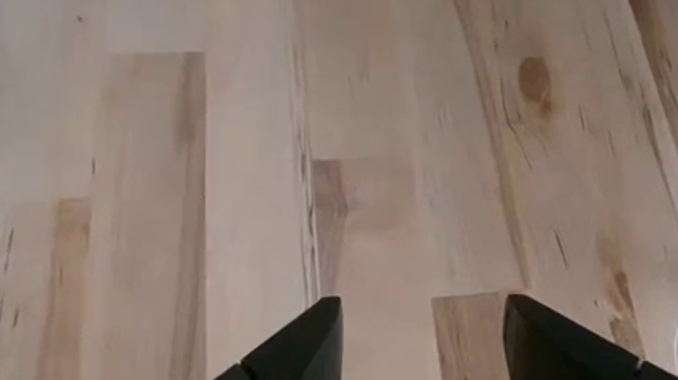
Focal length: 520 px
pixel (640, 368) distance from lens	0.07m
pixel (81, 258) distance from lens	0.21m
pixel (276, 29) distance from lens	0.26m
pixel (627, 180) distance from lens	0.23m
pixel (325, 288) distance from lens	0.21m
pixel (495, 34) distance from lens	0.26m
